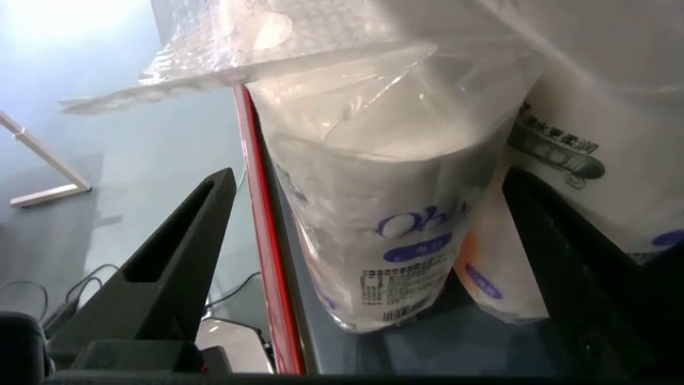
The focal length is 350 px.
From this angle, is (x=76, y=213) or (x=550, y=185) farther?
(x=76, y=213)

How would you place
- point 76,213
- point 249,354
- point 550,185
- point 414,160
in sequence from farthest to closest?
point 76,213 > point 249,354 > point 550,185 > point 414,160

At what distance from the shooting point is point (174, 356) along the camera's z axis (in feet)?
0.204

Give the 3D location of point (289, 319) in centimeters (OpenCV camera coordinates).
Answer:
(-3.3, 8.1, 22.4)

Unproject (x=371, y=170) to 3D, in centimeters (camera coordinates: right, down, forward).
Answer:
(0.7, -0.5, 8.1)

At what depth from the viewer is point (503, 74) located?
8.5 centimetres

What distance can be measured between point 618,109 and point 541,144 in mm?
23

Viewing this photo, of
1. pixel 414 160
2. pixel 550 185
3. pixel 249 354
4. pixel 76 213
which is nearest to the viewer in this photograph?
pixel 414 160

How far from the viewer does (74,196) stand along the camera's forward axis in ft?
4.761

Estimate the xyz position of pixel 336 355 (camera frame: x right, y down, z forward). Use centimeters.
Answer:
(-0.3, 9.8, 21.0)

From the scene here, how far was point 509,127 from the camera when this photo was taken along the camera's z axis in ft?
0.292

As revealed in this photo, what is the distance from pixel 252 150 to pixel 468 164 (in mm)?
248

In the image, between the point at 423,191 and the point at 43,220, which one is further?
the point at 43,220

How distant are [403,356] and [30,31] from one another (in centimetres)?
298.5

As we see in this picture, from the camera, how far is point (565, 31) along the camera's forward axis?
8.9 centimetres

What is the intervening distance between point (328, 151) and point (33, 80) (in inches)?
100.80

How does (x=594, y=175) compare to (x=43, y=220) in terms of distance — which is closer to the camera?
(x=594, y=175)

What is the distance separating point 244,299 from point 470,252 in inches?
41.71

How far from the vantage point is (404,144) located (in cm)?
7.8

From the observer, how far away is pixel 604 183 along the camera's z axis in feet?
0.318

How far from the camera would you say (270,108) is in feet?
0.270

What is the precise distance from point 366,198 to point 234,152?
1.431 meters

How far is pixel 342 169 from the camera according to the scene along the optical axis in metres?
0.082
